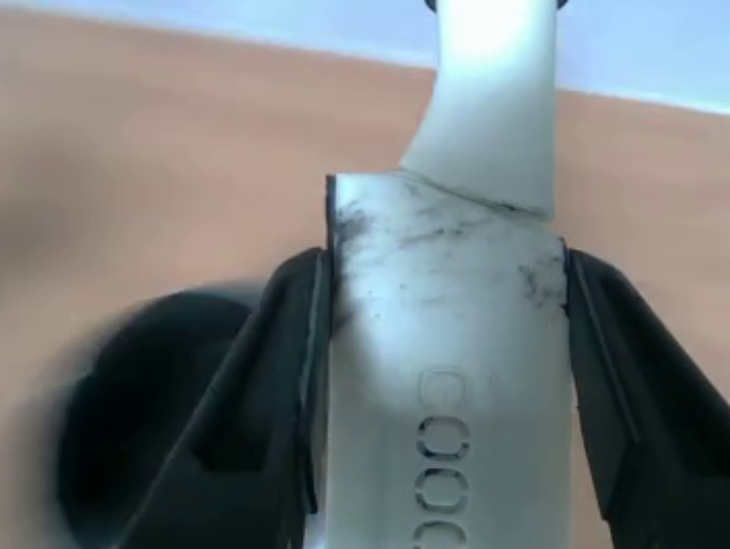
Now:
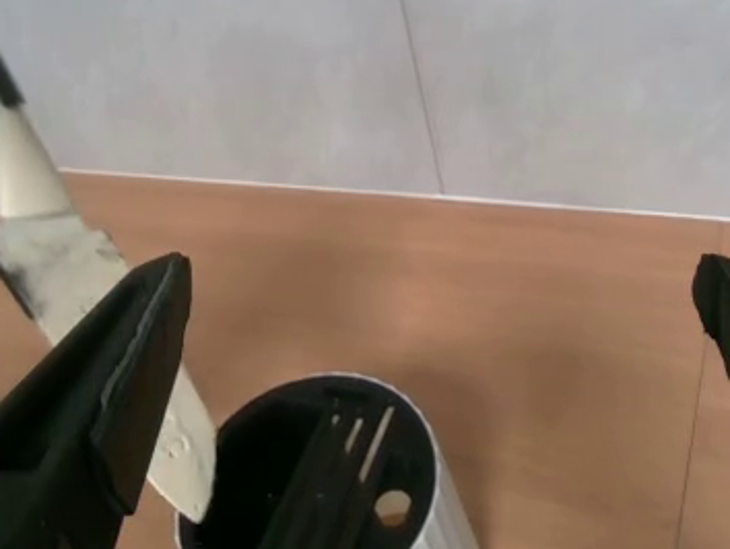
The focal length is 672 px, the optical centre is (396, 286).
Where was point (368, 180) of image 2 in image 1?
[325, 31]
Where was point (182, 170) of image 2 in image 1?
[106, 0]
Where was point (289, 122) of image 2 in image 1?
out of view
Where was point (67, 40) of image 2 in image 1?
out of view
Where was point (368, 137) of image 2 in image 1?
out of view
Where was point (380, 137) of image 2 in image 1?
out of view
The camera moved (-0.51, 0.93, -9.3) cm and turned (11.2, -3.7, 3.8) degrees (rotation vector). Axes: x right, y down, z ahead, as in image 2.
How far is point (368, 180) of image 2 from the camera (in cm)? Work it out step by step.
In image 1: (325, 31)
Lens distortion: small
Corrected for the turn = (325, 31) rotated by (-11.2, 3.7, -3.8) degrees = (360, 177)
Shift in x = 360 - 368 = -8 px, too small to triangulate
Estimated depth ≈ 88.4 cm
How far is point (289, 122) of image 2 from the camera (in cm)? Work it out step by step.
In image 1: out of view, so can't triangulate
Estimated depth ≈ 86.2 cm
